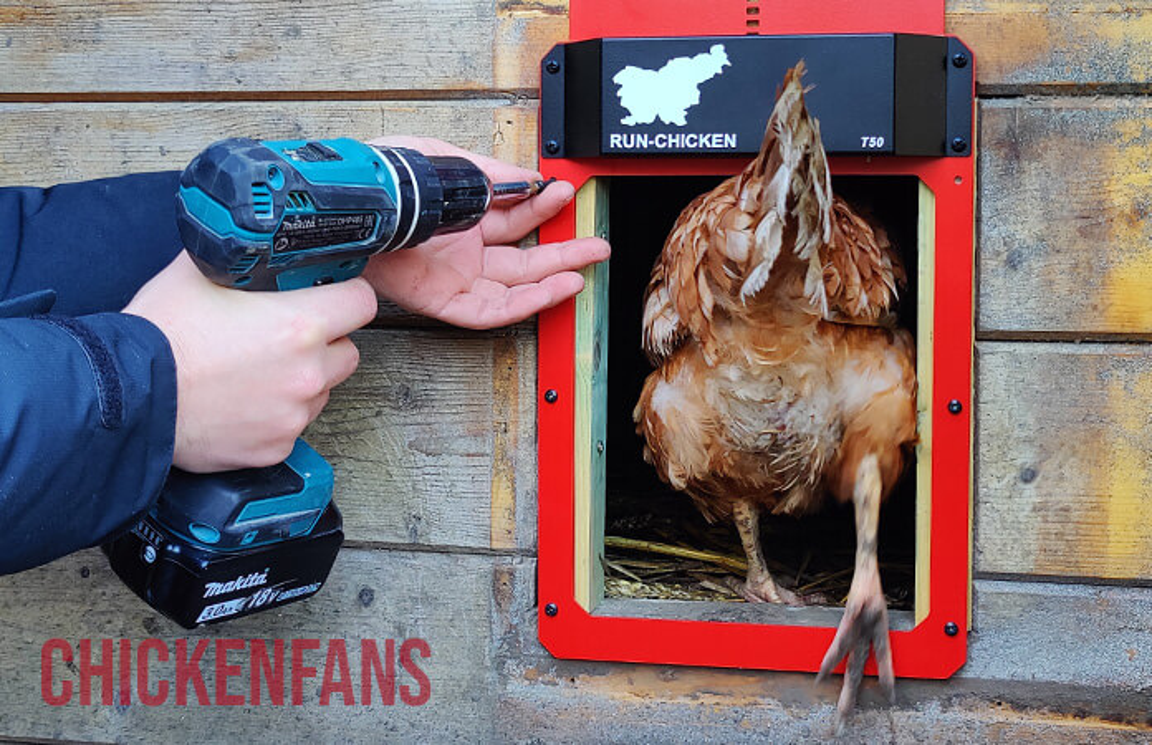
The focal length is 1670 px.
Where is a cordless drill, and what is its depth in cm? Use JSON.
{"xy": [278, 252], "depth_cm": 76.8}
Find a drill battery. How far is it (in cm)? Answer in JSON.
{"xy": [234, 540], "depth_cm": 80.8}
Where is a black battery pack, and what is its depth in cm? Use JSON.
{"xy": [222, 571], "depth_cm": 81.6}
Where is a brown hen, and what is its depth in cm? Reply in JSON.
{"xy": [783, 366], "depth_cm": 95.6}
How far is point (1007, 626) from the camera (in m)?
0.916
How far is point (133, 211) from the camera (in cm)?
90.2
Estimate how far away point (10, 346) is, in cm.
73.2
